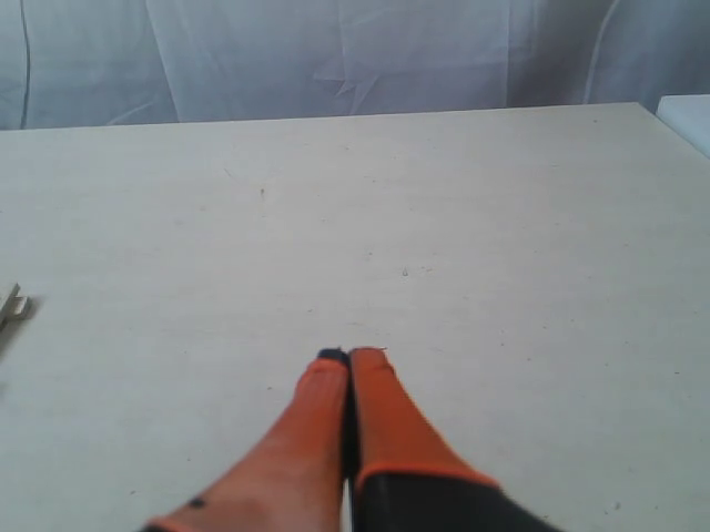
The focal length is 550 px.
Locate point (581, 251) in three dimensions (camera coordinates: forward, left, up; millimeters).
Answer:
(426, -177, -6)

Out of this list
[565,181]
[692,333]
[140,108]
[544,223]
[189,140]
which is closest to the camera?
[692,333]

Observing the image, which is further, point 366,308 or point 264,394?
point 366,308

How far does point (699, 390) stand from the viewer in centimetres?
31.7

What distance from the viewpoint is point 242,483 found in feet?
0.223

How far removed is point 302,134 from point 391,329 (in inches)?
12.80

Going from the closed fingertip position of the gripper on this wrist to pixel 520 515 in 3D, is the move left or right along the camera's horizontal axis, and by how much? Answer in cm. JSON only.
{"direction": "right", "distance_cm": 2.0}

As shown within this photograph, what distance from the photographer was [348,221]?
475mm

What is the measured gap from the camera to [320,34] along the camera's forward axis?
702mm

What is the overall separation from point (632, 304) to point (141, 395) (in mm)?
326

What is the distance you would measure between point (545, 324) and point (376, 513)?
12.88 inches

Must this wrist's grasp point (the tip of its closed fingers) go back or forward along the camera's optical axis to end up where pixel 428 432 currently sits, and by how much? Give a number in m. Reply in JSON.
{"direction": "back", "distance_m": 0.037}

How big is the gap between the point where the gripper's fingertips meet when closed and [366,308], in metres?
0.265

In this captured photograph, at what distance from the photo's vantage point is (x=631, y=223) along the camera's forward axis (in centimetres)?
45.2

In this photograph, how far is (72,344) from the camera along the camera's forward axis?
14.62 inches

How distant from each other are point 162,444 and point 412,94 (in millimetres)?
572

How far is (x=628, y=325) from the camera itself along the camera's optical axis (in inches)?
14.22

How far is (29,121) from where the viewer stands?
798 millimetres

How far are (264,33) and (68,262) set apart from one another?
1.316 ft

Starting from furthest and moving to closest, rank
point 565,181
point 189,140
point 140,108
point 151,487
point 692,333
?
point 140,108 > point 189,140 > point 565,181 > point 692,333 > point 151,487

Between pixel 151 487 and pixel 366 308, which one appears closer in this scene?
pixel 151 487

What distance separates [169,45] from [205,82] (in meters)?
0.062

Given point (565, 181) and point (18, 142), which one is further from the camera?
point (18, 142)

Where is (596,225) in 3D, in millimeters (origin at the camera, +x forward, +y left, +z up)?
(453, -200, 15)

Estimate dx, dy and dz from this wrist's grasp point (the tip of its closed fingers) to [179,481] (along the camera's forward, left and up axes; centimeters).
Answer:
(16.7, 9.0, -9.2)

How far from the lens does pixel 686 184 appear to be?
1.631ft

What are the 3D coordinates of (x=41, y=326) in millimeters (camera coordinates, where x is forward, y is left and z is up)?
(387, 218, -58)
